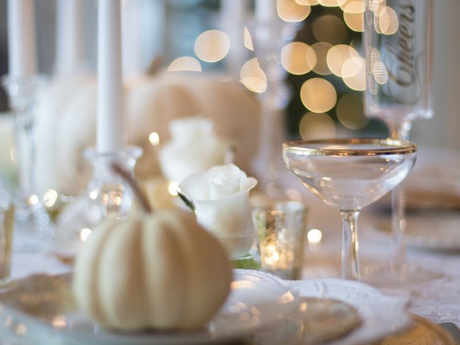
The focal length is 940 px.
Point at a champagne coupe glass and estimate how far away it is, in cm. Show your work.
Pixel: (349, 179)
Edges: (348, 140), (353, 279)
Apparent span = sqrt((353 - 348)**2 + (279 - 140)**2) = 139 px
Real span ~ 10.6 cm
Depth = focal length * real span / apparent span = 940 * 10.6 / 139 = 71.7 cm
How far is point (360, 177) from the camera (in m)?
0.70
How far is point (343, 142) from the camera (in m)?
0.78
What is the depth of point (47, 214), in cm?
111.6
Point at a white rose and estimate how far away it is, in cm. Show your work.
Pixel: (224, 205)
Edges: (207, 171), (246, 253)
Apparent span = sqrt((246 - 207)**2 + (253 - 171)**2) = 91 px
Real span ~ 7.2 cm
Depth = focal length * real span / apparent span = 940 * 7.2 / 91 = 74.4 cm
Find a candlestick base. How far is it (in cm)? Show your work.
Pixel: (96, 199)
Edges: (59, 253), (133, 146)
Apparent span = sqrt((133 - 59)**2 + (253 - 146)**2) = 130 px
Real span ~ 12.2 cm
Depth = focal length * real span / apparent span = 940 * 12.2 / 130 = 88.2 cm
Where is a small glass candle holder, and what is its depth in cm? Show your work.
Pixel: (282, 237)
Edges: (278, 202), (286, 278)
Apparent span = sqrt((286 - 278)**2 + (278 - 202)**2) = 76 px
Real span ~ 6.8 cm
Depth = focal length * real span / apparent span = 940 * 6.8 / 76 = 84.1 cm
